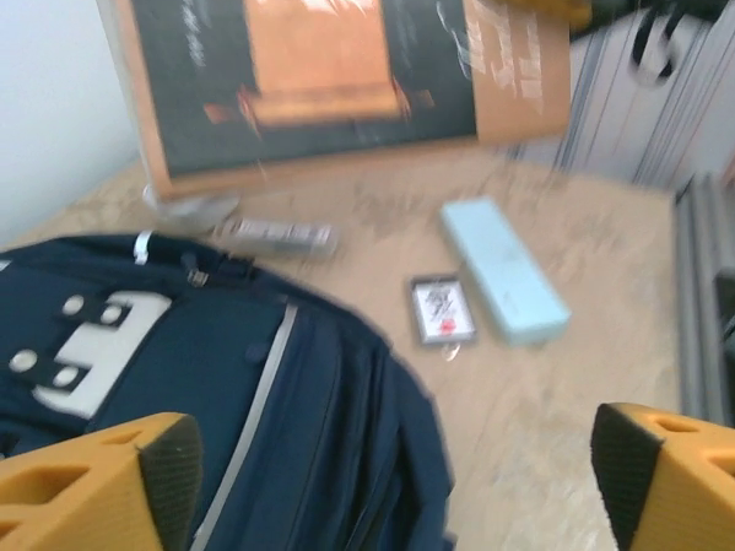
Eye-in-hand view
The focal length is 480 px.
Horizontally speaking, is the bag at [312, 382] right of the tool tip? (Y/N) N
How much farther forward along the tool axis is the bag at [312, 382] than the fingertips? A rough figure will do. 17 centimetres
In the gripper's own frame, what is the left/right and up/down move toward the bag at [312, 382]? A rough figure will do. left by 5 centimetres / down by 14 centimetres
